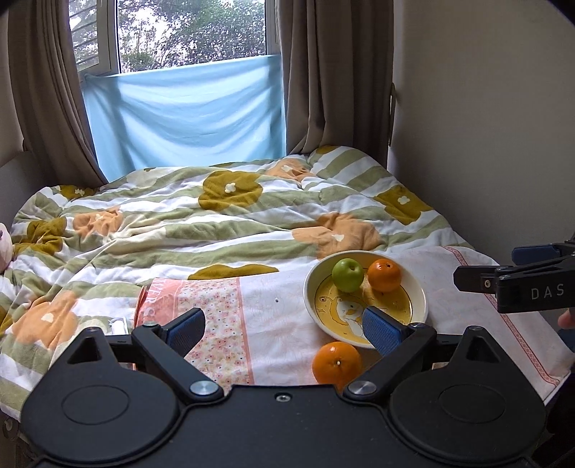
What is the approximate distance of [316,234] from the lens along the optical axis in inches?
32.86

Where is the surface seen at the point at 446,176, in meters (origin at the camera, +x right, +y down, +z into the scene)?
(0.751, -0.337, 1.039)

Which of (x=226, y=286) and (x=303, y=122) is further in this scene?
(x=303, y=122)

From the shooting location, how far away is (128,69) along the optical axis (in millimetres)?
1059

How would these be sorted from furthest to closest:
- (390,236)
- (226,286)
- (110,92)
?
(110,92) → (390,236) → (226,286)

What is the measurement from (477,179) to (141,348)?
1188 mm

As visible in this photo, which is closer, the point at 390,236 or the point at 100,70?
the point at 390,236

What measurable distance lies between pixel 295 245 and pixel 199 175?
595 mm

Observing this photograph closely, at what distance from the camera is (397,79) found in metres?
1.17

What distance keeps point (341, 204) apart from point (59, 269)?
106.0 cm

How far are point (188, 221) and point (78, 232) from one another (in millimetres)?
470

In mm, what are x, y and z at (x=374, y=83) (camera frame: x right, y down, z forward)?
(502, -915, 1212)

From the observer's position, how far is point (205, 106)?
1.30 metres

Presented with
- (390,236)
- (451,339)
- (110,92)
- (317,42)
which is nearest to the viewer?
(451,339)

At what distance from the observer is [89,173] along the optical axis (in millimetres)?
1182

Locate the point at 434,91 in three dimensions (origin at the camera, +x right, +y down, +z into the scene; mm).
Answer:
(706, -741, 945)

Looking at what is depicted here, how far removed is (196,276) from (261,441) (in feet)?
2.38

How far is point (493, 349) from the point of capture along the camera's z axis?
6.8 centimetres

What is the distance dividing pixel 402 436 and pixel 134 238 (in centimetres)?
94.1

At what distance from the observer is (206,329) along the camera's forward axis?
38.0 centimetres

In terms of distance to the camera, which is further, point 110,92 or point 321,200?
point 110,92

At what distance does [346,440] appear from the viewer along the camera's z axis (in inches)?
1.75

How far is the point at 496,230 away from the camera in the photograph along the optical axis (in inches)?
31.53
